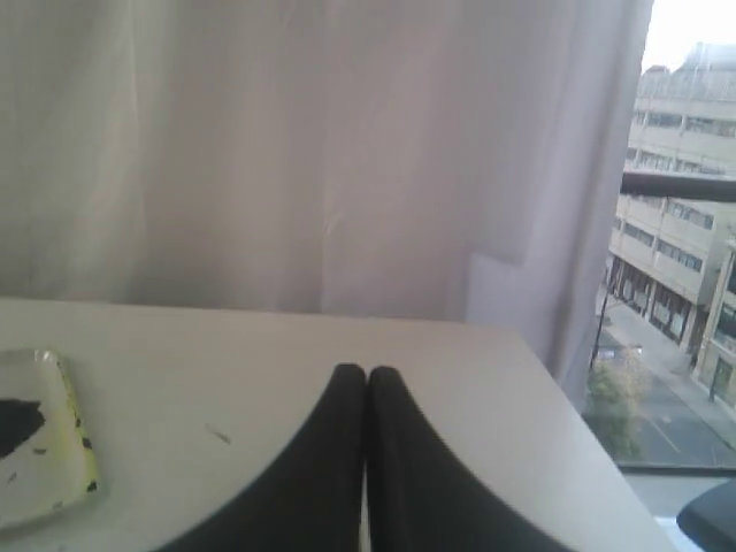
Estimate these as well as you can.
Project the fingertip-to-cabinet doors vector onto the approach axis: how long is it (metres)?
Cabinet doors not visible.

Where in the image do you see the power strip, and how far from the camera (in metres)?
Power strip not found.

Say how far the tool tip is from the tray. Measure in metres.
0.440m.

